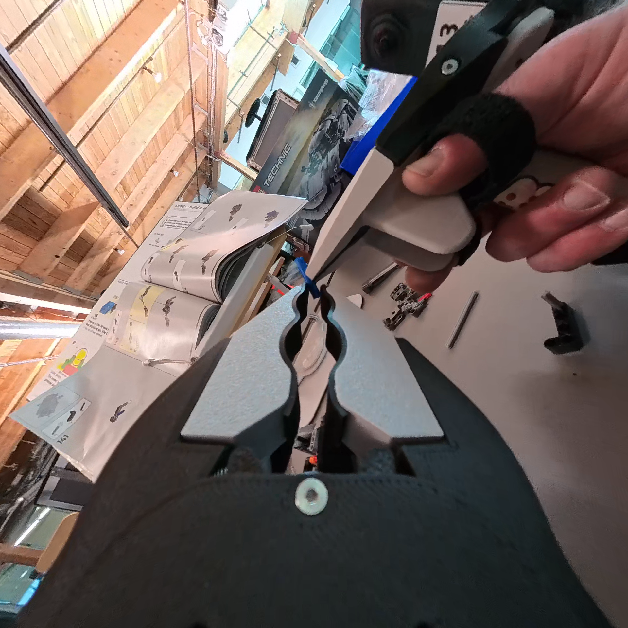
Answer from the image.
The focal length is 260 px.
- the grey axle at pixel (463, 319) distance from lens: 22.8 centimetres.
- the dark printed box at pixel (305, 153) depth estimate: 66.3 centimetres.
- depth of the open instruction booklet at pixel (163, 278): 41.1 centimetres.
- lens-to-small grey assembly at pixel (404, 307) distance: 30.2 centimetres.
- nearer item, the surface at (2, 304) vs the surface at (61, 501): The surface at (61, 501).
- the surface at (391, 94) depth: 54.1 centimetres.
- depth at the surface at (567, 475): 13.0 centimetres.
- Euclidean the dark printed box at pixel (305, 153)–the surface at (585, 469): 73.5 centimetres.
